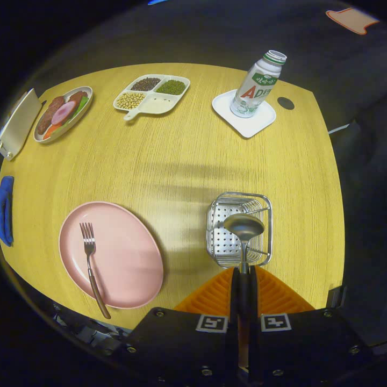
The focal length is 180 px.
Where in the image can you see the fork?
(90, 263)

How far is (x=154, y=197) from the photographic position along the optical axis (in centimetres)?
30.1

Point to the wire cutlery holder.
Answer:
(225, 242)

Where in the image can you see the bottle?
(258, 85)

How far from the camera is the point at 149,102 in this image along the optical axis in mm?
350

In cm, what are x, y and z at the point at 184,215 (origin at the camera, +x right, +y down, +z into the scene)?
(-1.7, 4.1, 29.4)

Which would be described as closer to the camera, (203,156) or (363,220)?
(203,156)

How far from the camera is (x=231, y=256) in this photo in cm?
26.6

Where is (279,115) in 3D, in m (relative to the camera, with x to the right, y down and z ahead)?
(0.203, -0.236, 0.374)

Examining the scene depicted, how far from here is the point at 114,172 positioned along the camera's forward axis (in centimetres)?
30.9

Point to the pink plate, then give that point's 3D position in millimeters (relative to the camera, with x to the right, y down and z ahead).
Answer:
(113, 255), at (-143, 113, 261)

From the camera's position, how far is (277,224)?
0.970ft

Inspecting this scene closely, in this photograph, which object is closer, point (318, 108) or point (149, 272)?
point (149, 272)

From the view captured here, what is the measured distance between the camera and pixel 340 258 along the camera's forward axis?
10.94 inches

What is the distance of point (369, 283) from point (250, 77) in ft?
2.44

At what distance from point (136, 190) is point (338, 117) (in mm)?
752

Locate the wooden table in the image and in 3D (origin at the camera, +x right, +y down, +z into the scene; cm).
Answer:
(178, 156), at (-3.1, -7.9, 32.5)

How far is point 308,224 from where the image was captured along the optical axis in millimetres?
298

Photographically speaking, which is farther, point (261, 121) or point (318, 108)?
point (318, 108)

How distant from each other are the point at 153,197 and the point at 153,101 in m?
0.26

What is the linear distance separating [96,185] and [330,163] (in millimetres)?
541

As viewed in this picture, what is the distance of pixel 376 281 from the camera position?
0.25 m
